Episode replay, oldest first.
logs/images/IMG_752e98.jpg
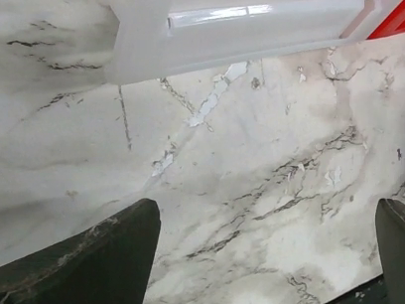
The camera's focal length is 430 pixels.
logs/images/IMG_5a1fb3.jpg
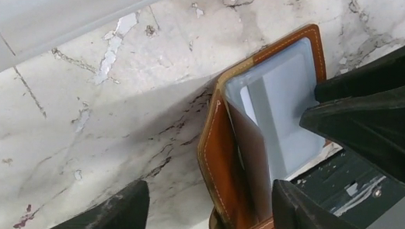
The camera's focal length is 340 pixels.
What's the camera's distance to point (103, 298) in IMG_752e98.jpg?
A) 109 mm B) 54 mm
A) 109 mm
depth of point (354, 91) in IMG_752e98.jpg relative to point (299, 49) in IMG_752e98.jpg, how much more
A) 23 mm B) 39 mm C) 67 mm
C) 67 mm
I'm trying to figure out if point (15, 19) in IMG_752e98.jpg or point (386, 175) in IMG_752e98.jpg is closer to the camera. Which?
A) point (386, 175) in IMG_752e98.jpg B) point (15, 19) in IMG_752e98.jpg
B) point (15, 19) in IMG_752e98.jpg
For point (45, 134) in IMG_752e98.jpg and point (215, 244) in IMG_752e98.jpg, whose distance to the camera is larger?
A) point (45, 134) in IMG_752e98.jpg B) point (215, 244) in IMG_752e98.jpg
B) point (215, 244) in IMG_752e98.jpg
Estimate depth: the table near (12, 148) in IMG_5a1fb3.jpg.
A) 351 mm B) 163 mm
B) 163 mm
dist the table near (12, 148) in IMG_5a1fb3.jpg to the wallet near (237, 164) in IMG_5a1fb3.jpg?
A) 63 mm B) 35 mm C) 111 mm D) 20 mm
C) 111 mm
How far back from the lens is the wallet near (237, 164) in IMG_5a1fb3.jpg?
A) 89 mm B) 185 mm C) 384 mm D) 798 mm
B) 185 mm
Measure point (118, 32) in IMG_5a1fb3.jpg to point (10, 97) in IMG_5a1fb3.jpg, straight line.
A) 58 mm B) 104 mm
A) 58 mm
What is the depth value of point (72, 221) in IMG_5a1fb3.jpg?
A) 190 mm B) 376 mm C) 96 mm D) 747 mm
C) 96 mm
